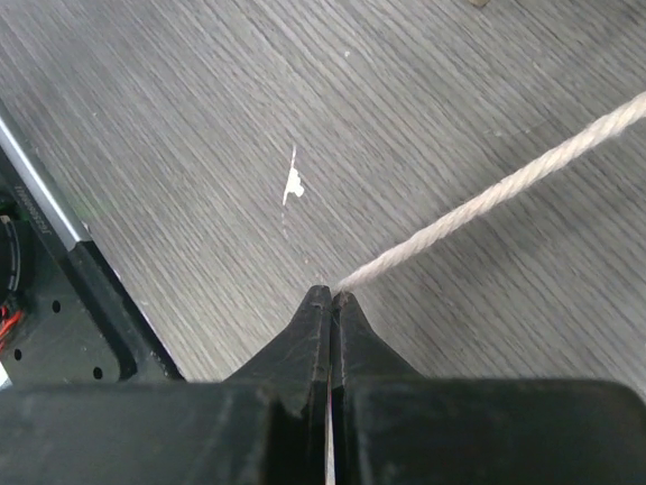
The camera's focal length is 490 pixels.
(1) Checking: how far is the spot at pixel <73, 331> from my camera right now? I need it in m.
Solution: 0.235 meters from the camera.
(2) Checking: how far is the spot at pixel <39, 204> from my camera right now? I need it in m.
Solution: 0.256 meters from the camera.
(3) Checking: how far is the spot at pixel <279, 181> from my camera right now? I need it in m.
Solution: 0.197 meters from the camera.
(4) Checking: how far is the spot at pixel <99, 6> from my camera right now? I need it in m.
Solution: 0.235 meters from the camera.
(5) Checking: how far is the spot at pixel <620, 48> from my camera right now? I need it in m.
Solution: 0.145 meters from the camera.
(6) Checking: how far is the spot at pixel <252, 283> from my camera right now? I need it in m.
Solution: 0.205 meters from the camera.
